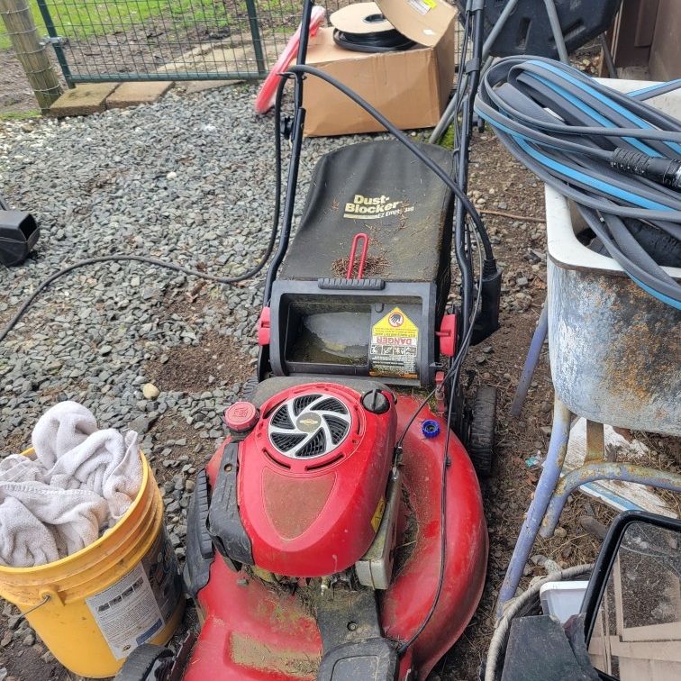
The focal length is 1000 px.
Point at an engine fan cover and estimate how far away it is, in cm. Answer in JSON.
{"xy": [315, 478], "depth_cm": 160.1}
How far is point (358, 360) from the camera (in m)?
1.942
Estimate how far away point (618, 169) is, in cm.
140.5
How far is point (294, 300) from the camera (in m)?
1.962
